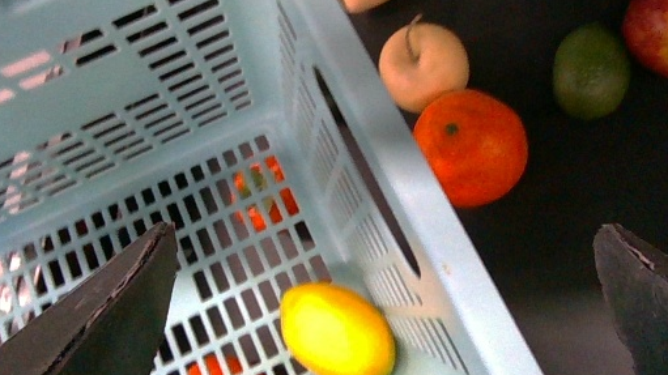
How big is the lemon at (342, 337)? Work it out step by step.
Physical size ≈ 8.7 cm
Endpoints: (283, 295), (390, 372)
Size in pixels = sqrt((390 - 283)^2 + (372 - 295)^2) = 132 px
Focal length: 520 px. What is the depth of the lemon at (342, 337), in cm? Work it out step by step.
Depth = focal length * physical size / size in pixels = 520 * 8.7 / 132 = 34.3 cm
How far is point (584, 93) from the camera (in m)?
0.42
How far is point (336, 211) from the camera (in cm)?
33.6
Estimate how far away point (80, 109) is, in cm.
28.7
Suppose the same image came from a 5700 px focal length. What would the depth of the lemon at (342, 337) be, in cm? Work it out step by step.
Depth = focal length * physical size / size in pixels = 5700 * 8.7 / 132 = 375.7 cm
